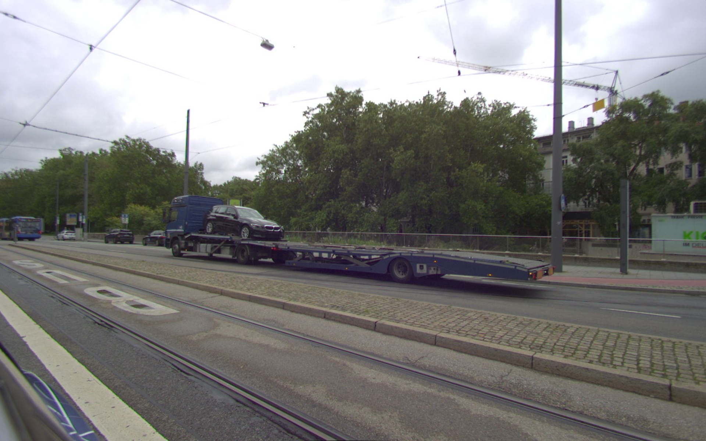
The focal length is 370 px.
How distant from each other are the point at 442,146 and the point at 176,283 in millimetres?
43651

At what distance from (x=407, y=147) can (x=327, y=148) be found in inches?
482

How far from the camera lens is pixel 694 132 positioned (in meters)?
34.7

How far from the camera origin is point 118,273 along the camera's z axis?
463 inches

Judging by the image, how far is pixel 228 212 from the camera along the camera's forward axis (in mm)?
17180

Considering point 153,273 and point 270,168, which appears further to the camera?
point 270,168

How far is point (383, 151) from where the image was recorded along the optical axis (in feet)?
183

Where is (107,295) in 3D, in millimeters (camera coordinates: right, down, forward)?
(-5215, 1603, 7958)

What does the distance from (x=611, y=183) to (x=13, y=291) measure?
50.3 m

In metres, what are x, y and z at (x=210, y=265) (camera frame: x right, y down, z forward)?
(-5.79, 1.89, 15.53)

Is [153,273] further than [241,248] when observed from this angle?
No

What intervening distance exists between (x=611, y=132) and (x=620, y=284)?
41.4 meters

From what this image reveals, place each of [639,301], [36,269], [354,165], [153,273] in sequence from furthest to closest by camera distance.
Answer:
[354,165] → [36,269] → [153,273] → [639,301]

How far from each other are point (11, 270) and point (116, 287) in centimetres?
750

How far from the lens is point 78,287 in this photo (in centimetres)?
890

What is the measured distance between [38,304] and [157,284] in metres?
2.76

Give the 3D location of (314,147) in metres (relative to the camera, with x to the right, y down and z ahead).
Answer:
(-5.20, -11.00, 57.49)

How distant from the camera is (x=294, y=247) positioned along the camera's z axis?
42.9 feet

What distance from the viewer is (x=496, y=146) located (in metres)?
50.4

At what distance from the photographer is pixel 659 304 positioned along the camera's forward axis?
807cm

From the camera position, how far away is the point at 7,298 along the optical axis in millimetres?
7434

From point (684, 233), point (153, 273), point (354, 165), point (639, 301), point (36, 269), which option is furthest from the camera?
point (354, 165)

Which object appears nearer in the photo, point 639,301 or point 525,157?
point 639,301
